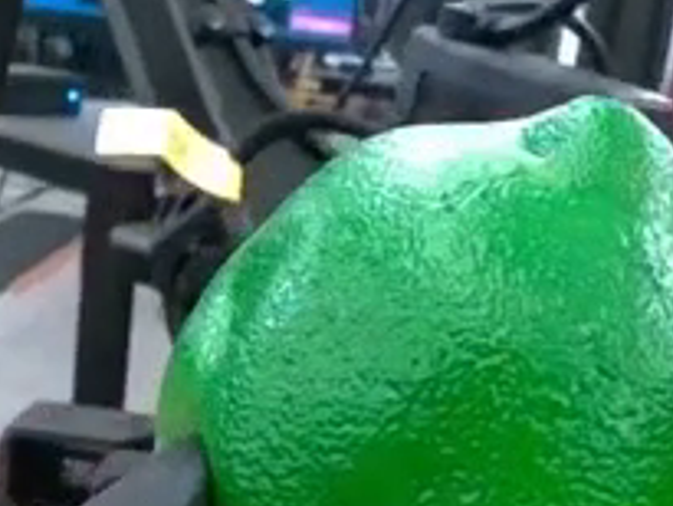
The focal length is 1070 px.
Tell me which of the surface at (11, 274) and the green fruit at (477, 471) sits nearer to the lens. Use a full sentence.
From the camera's viewpoint, the closer of the surface at (11, 274) and the green fruit at (477, 471) is the green fruit at (477, 471).

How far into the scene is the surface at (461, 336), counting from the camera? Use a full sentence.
Looking through the camera, the surface at (461, 336) is about 9.5 cm away.

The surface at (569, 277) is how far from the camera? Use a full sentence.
Seen from the camera, the surface at (569, 277) lies at a depth of 9.6 cm.

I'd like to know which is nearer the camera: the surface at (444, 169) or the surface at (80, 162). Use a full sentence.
Of the surface at (444, 169) and the surface at (80, 162), nearest the camera position is the surface at (444, 169).

